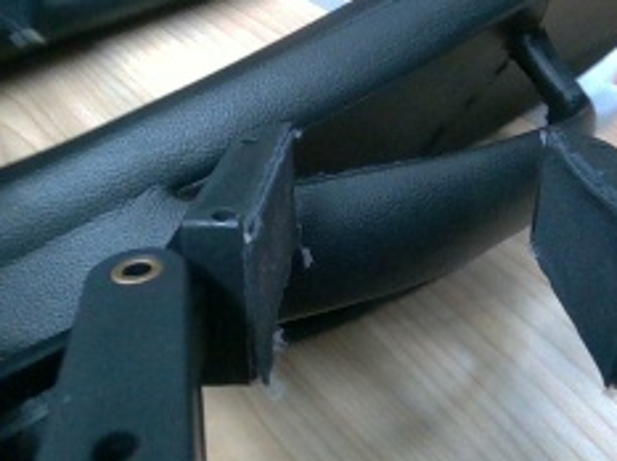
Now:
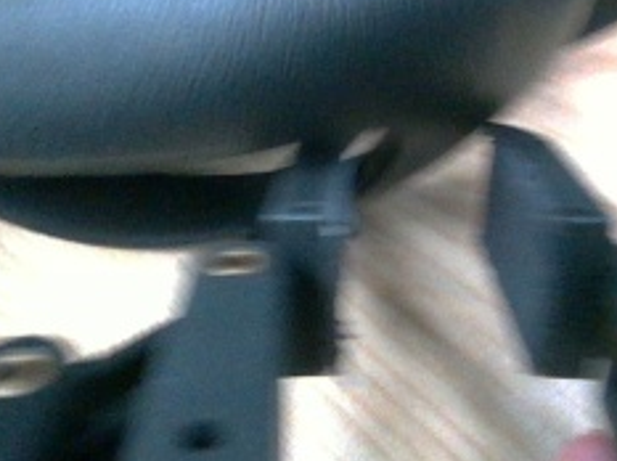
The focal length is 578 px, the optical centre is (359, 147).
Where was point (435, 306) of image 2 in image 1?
[495, 325]
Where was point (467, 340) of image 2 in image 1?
[518, 353]
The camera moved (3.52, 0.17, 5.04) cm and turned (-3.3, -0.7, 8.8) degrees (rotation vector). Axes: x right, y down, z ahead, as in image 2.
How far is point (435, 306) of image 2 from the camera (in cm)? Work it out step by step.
In image 1: (495, 325)
Lens distortion: small
Without the rotation = (495, 325) rotated by (3.3, 0.7, -8.8) degrees = (523, 267)
Disparity in x = 523 - 435 = 88 px
Pixels from centre = 523 - 359 = 164 px
Depth = (focal length · move right - pixels from centre · move ahead) / disparity = (578 · 3.52 - 164 · 5.04) / 88 = (2034.56 - 826.56) / 88 = 1208 / 88 = 13.7 cm
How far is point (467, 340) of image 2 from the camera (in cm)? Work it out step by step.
In image 1: (518, 353)
Lens distortion: small
Without the rotation = (518, 353) rotated by (3.3, 0.7, -8.8) degrees = (550, 290)
Disparity in x = 550 - 467 = 83 px
Pixels from centre = 550 - 359 = 191 px
Depth = (focal length · move right - pixels from centre · move ahead) / disparity = (578 · 3.52 - 191 · 5.04) / 83 = (2034.56 - 962.64) / 83 = 1071.92 / 83 = 12.9 cm
